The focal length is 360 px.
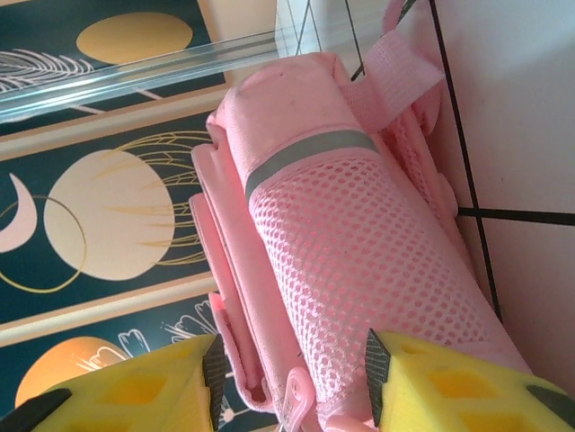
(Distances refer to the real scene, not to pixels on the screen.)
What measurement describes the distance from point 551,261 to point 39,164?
2.656 ft

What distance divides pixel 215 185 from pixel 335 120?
8.1 centimetres

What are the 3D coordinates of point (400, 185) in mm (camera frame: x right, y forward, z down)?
(44, 137, -13)

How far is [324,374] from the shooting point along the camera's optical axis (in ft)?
0.362

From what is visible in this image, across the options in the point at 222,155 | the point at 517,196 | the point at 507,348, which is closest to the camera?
the point at 507,348

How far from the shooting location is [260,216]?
135mm

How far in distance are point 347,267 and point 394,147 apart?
0.254ft

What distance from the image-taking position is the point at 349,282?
0.113 metres

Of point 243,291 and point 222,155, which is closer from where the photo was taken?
point 243,291

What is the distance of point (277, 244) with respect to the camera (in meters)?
0.128

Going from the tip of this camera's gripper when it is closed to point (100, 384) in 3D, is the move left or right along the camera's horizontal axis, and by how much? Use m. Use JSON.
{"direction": "left", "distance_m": 0.037}

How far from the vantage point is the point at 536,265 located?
0.125 m

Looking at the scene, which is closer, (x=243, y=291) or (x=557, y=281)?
(x=557, y=281)

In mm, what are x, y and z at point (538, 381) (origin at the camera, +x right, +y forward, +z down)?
(46, 64, 29)

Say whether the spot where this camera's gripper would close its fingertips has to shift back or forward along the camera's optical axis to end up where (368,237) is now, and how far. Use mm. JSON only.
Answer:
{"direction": "forward", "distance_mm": 24}

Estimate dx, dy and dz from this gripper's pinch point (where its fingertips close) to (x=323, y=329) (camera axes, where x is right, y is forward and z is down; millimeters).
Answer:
(10, 19, 0)

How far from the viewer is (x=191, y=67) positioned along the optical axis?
662 millimetres

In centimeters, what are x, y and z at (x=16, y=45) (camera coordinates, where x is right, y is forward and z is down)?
(-39.5, 51.3, -25.4)

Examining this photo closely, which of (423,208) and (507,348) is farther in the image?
(423,208)

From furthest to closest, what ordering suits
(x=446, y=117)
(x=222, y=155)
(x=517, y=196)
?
(x=222, y=155) → (x=446, y=117) → (x=517, y=196)

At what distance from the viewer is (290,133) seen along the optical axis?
0.452 ft

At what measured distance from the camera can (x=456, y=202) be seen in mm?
166

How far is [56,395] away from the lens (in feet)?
0.201

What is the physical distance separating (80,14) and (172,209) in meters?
0.345

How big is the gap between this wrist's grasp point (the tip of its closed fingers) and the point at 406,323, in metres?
0.035

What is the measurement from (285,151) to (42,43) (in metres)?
0.581

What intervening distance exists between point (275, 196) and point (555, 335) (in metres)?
0.111
